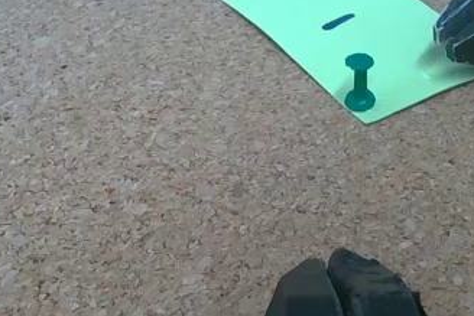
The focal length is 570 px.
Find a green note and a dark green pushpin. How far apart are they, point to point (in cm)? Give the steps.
Green note: at (328, 12), depth ≈ 17.4 cm
Dark green pushpin: at (360, 98), depth ≈ 14.5 cm
Offset across the image ≈ 3.4 cm
Depth offset = 17.4 - 14.5 = 2.9 cm
Straight-line distance = √(offset across the image² + depth offset²) = √(3.4² + 2.9²) = 4.5 cm
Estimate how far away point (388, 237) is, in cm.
11.7
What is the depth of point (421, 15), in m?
0.175
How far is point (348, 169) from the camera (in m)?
0.129
